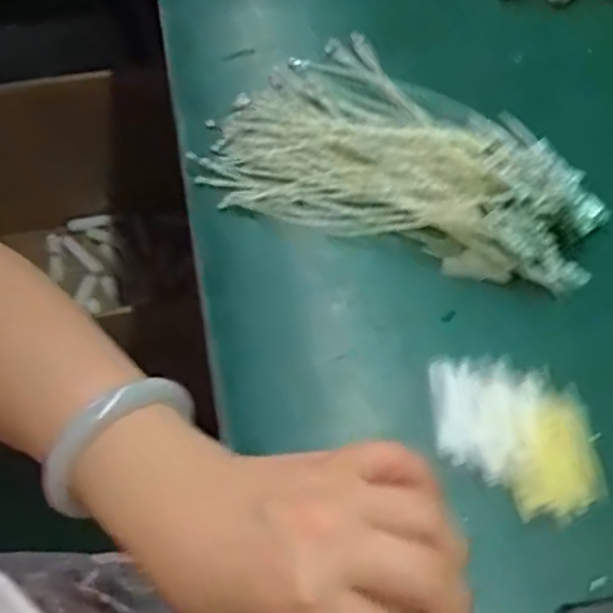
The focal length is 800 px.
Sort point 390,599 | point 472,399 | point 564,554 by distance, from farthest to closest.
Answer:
point 472,399 > point 564,554 > point 390,599

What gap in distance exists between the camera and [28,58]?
49.97 inches

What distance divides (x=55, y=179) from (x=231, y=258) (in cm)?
100.2

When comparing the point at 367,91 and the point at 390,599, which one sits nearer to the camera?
the point at 390,599

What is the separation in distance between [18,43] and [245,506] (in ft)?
3.72

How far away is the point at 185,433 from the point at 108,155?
1041mm

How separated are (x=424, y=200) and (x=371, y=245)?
3.9cm

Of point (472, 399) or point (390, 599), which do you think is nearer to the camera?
point (390, 599)

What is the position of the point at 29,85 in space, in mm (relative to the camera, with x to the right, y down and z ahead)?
(-402, -321, 1153)

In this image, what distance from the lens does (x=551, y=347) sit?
0.41 m

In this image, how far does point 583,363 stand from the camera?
403 millimetres

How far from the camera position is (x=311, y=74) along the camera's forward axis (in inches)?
20.13

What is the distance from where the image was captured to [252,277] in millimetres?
437

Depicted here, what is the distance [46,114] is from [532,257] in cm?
96.8

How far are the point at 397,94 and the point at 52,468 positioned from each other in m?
0.30

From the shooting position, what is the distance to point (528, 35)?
0.54m

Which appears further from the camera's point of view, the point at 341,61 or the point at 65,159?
the point at 65,159

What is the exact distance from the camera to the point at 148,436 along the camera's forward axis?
1.119 ft

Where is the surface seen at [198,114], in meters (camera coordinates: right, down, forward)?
(-0.067, -0.120, 0.492)

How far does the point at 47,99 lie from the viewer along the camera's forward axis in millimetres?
1167

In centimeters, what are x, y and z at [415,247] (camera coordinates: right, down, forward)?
(6.0, -3.3, 43.5)

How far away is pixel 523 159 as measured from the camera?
41.7cm

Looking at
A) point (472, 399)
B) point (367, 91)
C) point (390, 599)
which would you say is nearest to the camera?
point (390, 599)
